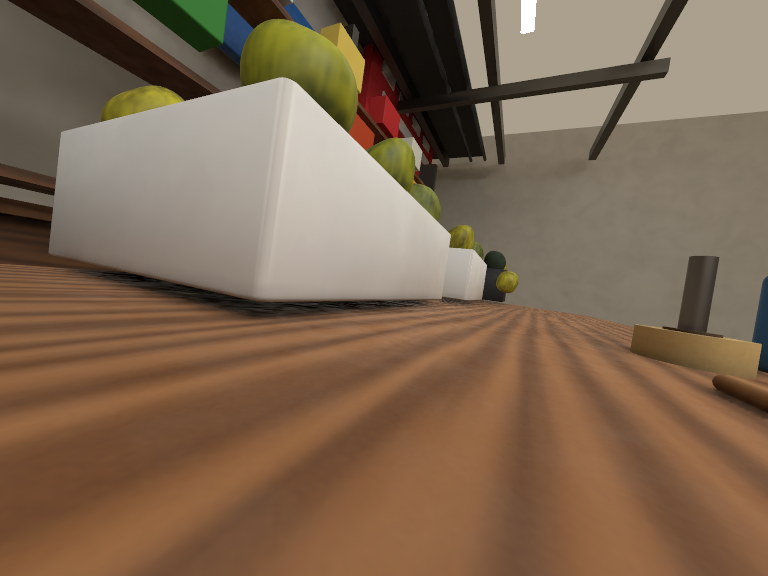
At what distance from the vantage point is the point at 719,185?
4.78 m

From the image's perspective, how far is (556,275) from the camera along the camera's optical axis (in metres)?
5.75

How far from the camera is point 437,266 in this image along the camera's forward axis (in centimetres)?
94.8

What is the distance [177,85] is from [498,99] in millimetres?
3918

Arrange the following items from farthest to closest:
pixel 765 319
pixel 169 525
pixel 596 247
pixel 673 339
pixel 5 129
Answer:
1. pixel 596 247
2. pixel 5 129
3. pixel 765 319
4. pixel 673 339
5. pixel 169 525

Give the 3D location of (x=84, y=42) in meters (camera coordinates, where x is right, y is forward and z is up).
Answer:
(-1.152, 1.077, 0.944)

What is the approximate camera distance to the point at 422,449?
0.362 ft

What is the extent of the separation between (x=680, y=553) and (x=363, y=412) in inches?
4.29

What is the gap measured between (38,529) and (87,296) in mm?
364

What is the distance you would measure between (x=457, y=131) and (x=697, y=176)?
13.895 ft

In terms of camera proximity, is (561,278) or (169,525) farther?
(561,278)

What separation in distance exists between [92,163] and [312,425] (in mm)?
676

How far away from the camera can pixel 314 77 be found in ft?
1.22

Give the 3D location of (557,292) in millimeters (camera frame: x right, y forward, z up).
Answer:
(3551, 5731, -92)

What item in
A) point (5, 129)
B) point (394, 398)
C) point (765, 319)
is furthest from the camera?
point (5, 129)

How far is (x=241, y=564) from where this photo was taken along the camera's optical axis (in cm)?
6.0

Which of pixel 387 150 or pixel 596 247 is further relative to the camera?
pixel 596 247

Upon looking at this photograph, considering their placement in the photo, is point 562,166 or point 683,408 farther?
point 562,166

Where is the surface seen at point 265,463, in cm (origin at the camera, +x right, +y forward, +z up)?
(-3.8, 9.1, -5.7)

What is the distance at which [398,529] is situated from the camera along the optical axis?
0.240ft

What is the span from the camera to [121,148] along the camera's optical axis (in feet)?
1.49

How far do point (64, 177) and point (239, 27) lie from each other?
2.31 meters

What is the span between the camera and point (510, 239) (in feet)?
20.14
